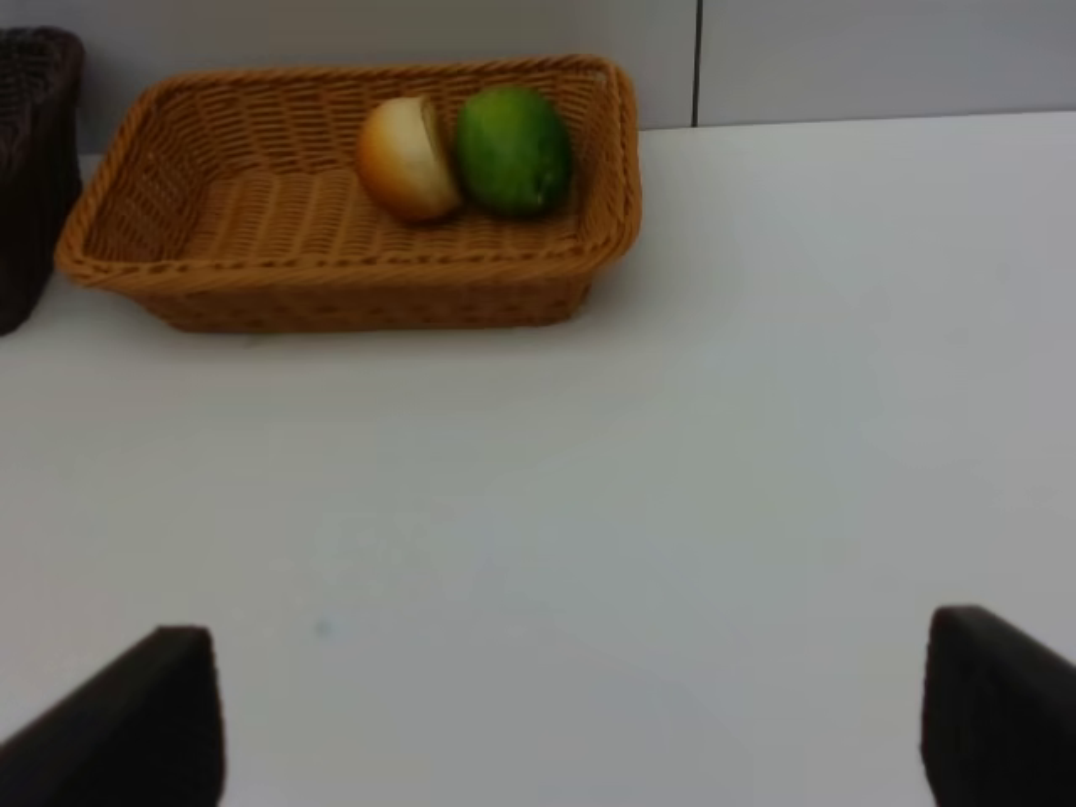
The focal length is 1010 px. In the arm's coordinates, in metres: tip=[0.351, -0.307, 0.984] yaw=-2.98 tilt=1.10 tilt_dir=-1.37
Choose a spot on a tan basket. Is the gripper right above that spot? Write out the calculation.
Tan basket: at (221, 269)
Spot straight below the gripper: below the image
Gap right in the image ≈ -0.163 m
Gap up in the image ≈ 0.298 m
Image right, in the arm's axes = (cos(yaw), sin(yaw)) = (cos(-2.98), sin(-2.98)) = (-0.987, -0.161)
Image up, in the arm's axes = (-sin(yaw), cos(yaw)) = (0.161, -0.987)
Move = gap right * image right + gap up * image up = -0.163 * (-0.987, -0.161) + 0.298 * (0.161, -0.987) = (0.209, -0.268) m
Target = tip + move = (0.351, -0.307) + (0.209, -0.268) = (0.560, -0.575) m
Distance to move = sqrt(0.209^2 + (-0.268)^2) = 0.340 m
Lined up (within 0.02 m)? 0.340 >= 0.02, so no
